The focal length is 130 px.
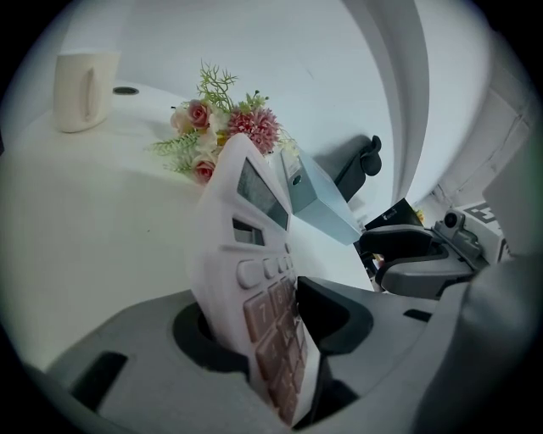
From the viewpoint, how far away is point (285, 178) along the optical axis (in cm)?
32.2

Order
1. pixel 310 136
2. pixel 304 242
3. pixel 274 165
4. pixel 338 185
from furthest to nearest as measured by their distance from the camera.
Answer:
1. pixel 338 185
2. pixel 310 136
3. pixel 274 165
4. pixel 304 242

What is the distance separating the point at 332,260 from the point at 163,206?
0.977ft

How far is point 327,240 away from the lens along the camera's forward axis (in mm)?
288

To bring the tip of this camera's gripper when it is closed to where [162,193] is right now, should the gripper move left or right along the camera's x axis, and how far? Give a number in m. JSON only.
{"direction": "left", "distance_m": 0.116}

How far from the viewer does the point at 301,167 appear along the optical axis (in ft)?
0.951

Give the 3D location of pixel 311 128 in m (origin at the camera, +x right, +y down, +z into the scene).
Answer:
(0.179, -0.399, 0.501)

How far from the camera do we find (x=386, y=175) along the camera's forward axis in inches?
42.54

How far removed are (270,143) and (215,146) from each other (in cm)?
6.6

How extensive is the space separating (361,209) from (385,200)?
0.640m

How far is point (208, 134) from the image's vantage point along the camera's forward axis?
117mm

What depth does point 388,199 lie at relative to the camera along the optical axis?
180.9cm

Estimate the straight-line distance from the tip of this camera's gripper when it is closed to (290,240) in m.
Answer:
0.089

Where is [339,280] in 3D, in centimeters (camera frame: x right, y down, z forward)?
(13.9, 13.5, 22.9)

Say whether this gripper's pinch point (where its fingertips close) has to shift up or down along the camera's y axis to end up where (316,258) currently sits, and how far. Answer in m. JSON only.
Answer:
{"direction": "down", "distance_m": 0.023}

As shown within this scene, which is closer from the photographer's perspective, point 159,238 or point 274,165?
point 159,238

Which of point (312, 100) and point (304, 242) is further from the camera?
point (312, 100)

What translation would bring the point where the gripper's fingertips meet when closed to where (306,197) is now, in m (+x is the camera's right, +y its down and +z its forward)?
(0.057, -0.089, 0.125)

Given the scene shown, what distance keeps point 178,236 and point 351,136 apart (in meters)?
0.853

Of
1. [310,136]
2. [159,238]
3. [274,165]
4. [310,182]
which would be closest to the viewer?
[159,238]

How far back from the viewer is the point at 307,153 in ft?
2.041

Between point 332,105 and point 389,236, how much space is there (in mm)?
589

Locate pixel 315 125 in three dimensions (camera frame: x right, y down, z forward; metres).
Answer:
(0.194, -0.409, 0.493)

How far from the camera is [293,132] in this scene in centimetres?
49.9

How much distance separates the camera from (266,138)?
0.458 feet

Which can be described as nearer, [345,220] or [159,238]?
[159,238]

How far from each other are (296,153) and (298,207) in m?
0.103
